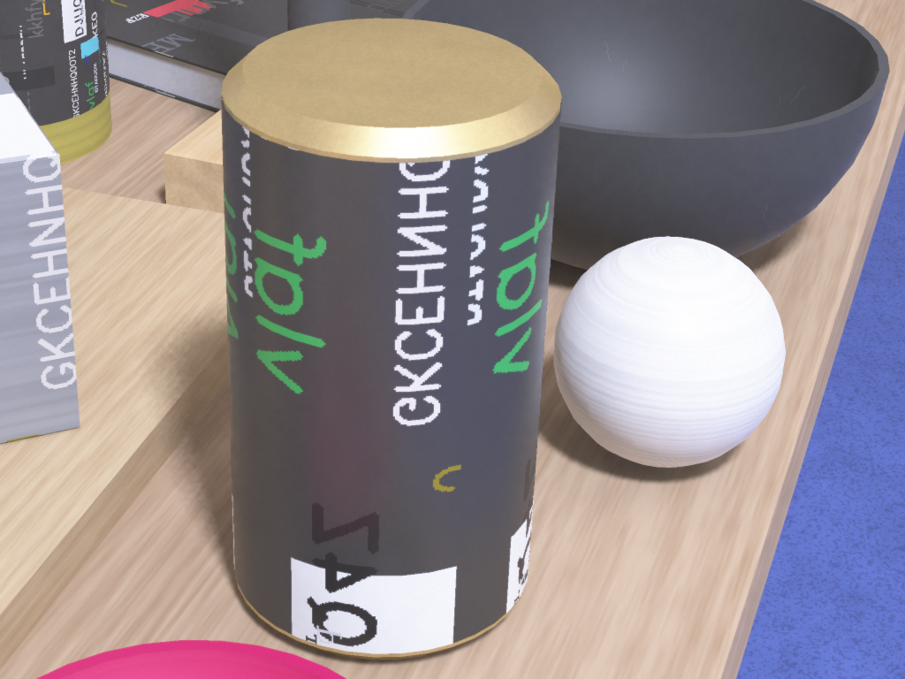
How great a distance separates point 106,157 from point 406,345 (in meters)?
0.29

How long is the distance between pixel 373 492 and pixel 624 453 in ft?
0.33

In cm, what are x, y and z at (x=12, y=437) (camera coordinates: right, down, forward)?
(-10.4, 2.3, 43.0)

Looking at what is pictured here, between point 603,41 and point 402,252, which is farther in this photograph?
point 603,41

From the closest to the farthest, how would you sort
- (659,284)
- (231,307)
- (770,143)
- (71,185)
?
1. (231,307)
2. (659,284)
3. (770,143)
4. (71,185)

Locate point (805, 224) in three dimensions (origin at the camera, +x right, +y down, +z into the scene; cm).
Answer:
(11.3, -3.7, 58.2)

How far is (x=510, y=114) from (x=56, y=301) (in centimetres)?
13.5

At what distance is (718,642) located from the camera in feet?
1.30

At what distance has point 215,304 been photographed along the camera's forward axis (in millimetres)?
494

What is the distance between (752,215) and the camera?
1.654 ft

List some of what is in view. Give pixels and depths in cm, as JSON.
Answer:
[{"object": "ball", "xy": [669, 352], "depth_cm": 42.1}]

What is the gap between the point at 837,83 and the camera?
568 mm

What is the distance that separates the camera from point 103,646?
1.271ft

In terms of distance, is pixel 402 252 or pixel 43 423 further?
pixel 43 423

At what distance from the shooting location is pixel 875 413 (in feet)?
6.12

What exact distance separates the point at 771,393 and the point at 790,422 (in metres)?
0.04

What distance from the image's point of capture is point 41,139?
0.41 metres

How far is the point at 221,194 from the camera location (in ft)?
1.84
